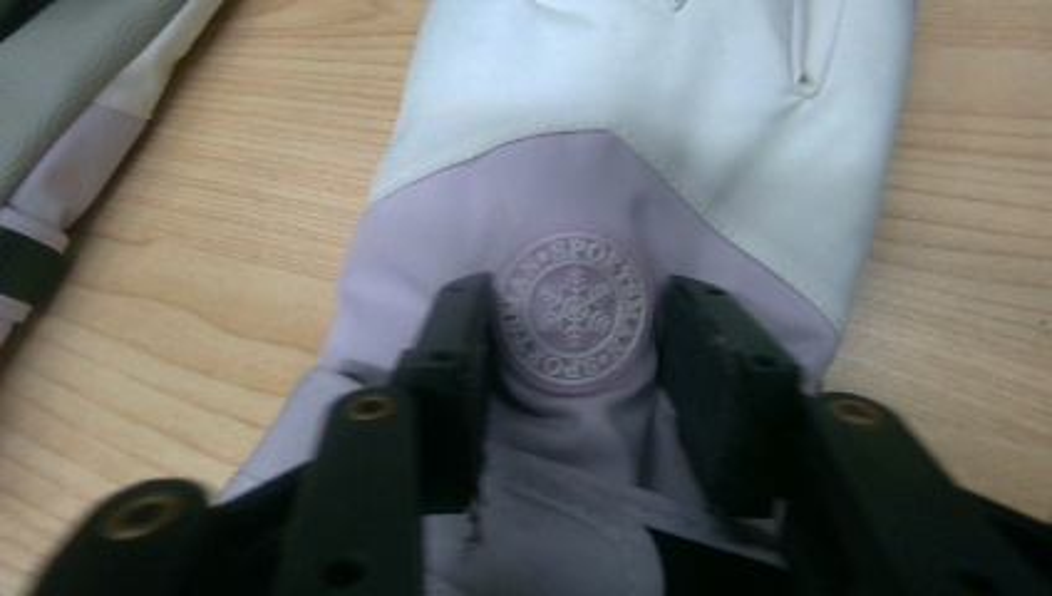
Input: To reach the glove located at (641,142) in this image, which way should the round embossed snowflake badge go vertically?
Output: up
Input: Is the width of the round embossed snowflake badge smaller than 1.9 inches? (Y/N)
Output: Y
